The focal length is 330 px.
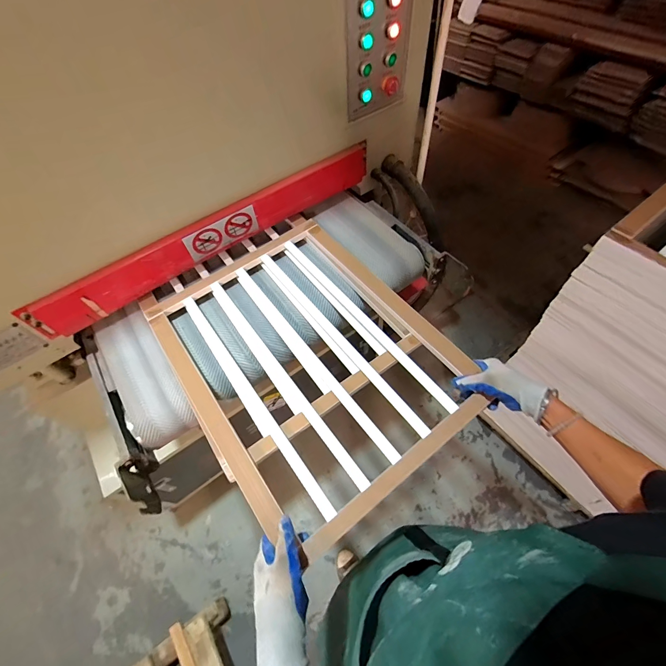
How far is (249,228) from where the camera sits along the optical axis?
0.839 metres

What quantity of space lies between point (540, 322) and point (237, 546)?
4.398 ft

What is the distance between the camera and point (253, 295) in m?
0.781

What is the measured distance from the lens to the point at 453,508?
135.5 centimetres

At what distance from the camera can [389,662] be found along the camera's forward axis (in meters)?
0.272

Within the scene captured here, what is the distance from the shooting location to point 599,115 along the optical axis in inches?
76.50

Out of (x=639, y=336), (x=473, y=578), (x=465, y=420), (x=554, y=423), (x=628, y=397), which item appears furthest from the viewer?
(x=628, y=397)

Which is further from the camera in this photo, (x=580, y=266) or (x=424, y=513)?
(x=424, y=513)

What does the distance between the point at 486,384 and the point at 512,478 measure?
1.099m

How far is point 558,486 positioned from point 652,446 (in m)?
0.519

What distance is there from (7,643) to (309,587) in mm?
1398

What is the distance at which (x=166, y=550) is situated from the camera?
1.340m

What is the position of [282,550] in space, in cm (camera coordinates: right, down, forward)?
(-7.0, 29.9, 45.6)

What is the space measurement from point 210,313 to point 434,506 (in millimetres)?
1178

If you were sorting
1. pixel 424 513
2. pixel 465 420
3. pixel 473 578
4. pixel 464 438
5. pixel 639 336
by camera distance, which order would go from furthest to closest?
pixel 464 438
pixel 424 513
pixel 639 336
pixel 465 420
pixel 473 578

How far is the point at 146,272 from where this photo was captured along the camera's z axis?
773mm

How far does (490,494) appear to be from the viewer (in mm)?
1357

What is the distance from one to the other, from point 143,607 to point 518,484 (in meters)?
1.559

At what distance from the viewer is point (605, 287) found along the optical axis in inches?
26.37

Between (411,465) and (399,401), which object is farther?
(399,401)

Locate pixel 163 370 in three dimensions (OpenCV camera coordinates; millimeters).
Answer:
(-366, 82, 717)

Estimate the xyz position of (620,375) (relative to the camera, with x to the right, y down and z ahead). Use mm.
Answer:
(679, 101, 783)

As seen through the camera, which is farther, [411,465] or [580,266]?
[580,266]
